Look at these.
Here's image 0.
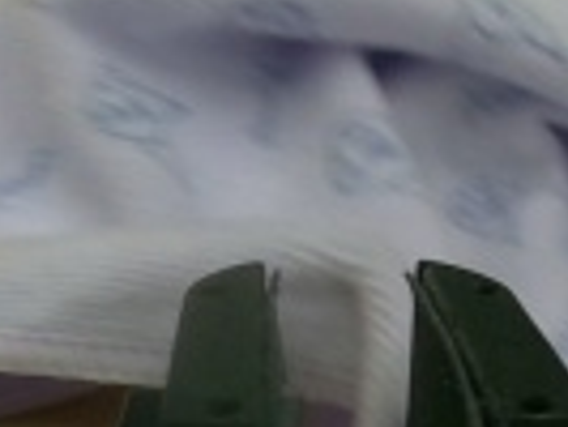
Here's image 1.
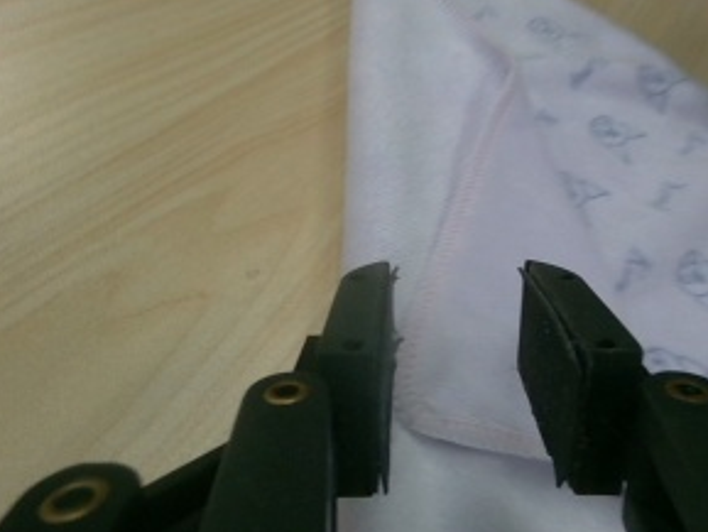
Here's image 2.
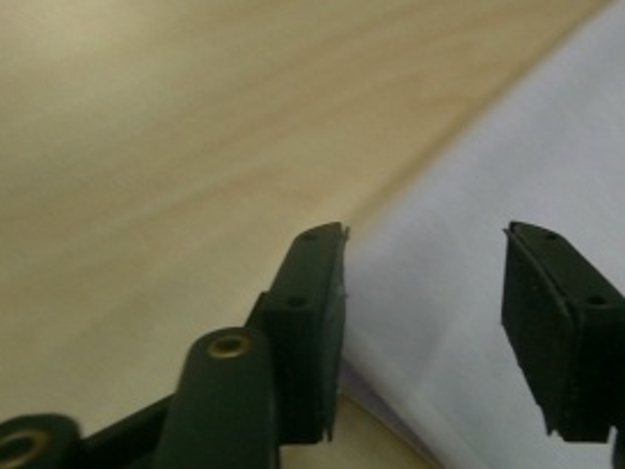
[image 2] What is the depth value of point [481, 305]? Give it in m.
0.151 m

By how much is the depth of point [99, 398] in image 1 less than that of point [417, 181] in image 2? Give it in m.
0.037 m

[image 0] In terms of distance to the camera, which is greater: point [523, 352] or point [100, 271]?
point [100, 271]

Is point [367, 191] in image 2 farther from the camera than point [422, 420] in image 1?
yes

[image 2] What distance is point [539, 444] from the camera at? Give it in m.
0.129 m

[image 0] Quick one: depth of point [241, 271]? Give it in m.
0.105 m

